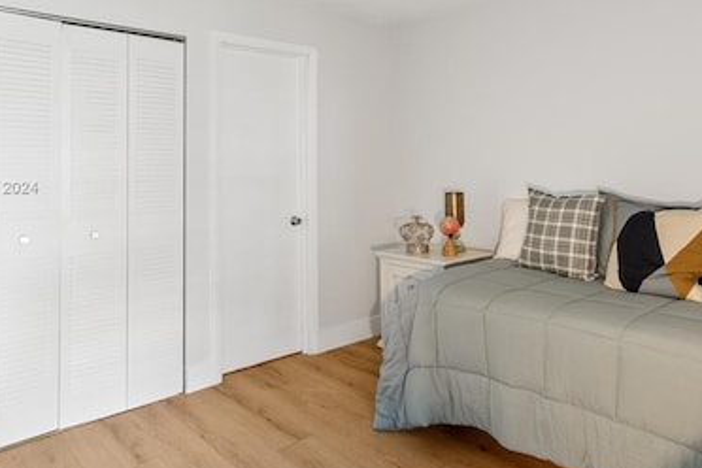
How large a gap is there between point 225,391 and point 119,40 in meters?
2.03

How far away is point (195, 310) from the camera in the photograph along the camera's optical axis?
10.9 feet

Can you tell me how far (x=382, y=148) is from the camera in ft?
14.0

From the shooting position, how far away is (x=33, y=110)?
8.96 feet

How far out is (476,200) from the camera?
3.84 m

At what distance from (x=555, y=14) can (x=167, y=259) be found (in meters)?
2.75

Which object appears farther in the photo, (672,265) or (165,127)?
(165,127)

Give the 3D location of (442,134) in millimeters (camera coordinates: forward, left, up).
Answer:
(4013, -694, 750)

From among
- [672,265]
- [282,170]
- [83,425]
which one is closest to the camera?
[672,265]

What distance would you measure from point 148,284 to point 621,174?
2723 millimetres

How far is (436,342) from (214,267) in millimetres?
1488

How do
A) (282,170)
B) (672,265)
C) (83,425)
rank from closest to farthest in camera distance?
(672,265)
(83,425)
(282,170)

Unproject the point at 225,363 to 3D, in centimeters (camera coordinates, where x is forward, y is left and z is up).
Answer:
(359, 77, -79)

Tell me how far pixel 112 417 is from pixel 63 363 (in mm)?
391

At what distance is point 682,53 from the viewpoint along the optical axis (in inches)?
105

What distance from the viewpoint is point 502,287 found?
8.29ft

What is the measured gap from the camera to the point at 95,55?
9.44 ft

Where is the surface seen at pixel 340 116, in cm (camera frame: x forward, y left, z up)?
(394, 7, 86)

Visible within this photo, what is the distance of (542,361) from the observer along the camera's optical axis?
7.09ft

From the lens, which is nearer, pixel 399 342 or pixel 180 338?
pixel 399 342

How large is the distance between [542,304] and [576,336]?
9.1 inches

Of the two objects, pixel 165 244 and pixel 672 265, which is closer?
pixel 672 265

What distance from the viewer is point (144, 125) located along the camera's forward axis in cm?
306
